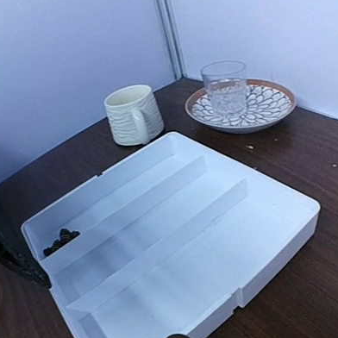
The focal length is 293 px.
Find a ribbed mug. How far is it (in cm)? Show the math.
Position in the image: (130, 116)
Edges: (109, 124), (158, 108)
Apparent size = sqrt((158 - 109)**2 + (124 - 108)**2) = 52 px
True size ~ 9.4 cm
Distance = focal length * true size / apparent size = 293 * 9.4 / 52 = 53.0 cm
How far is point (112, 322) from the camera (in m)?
0.28
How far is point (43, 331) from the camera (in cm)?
29.0
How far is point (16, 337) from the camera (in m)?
0.29
